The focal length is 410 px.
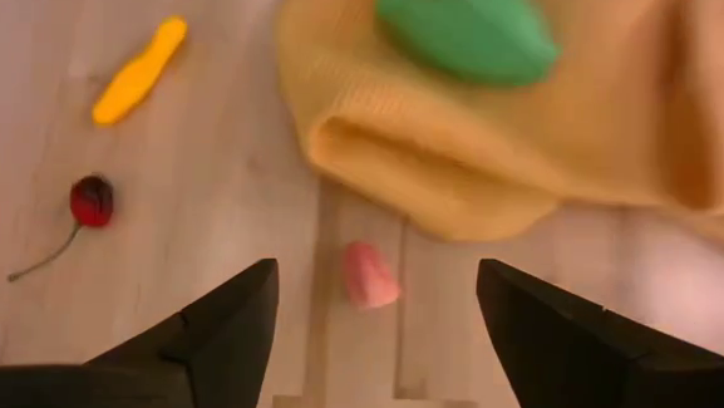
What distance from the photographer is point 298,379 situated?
7.46 inches

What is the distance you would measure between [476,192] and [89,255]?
0.184 meters

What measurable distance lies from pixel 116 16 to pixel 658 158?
0.945 ft

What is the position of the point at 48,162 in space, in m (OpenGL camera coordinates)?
(-0.149, 0.020, -0.188)

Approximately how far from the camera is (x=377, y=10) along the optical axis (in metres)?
0.200

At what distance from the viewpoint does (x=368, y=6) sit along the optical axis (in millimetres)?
212

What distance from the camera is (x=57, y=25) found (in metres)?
0.200

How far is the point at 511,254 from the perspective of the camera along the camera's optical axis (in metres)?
0.219

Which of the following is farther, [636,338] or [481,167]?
[481,167]

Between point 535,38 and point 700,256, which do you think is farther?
point 700,256

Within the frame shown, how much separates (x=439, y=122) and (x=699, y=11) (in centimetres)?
12.3

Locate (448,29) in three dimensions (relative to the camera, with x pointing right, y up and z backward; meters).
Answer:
(0.039, 0.079, -0.186)

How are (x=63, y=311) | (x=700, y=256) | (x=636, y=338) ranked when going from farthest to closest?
1. (x=700, y=256)
2. (x=63, y=311)
3. (x=636, y=338)

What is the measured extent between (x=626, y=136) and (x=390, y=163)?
125mm

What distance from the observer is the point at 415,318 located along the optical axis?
20.4cm

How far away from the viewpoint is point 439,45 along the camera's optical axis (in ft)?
0.630

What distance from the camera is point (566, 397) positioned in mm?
74

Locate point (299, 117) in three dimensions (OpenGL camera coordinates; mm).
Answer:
(-29, 40, -188)

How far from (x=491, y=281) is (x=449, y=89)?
12.7cm

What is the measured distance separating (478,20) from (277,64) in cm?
10.2

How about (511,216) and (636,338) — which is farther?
(511,216)

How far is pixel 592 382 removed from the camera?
67 millimetres

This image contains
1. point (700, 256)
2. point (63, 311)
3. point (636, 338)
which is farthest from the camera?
point (700, 256)
